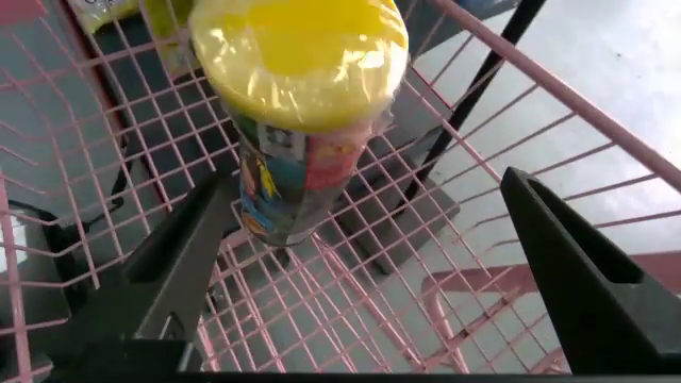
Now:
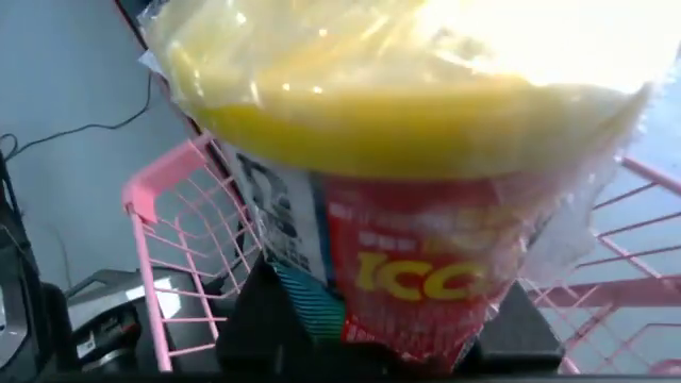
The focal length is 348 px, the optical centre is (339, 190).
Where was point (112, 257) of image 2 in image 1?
out of view
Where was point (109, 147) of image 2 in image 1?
out of view
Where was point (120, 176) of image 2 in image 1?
out of view
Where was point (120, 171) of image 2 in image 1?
out of view
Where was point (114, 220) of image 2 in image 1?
out of view
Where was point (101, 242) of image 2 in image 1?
out of view
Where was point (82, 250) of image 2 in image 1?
out of view
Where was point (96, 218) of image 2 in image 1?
out of view
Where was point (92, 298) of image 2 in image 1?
out of view
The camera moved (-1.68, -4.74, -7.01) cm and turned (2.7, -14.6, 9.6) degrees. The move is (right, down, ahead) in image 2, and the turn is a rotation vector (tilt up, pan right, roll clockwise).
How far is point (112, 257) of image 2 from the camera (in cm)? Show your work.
Same point in image 1: out of view, so can't triangulate
Estimated depth ≈ 100.9 cm
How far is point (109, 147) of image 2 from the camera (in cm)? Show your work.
Same point in image 1: out of view, so can't triangulate
Estimated depth ≈ 123.6 cm
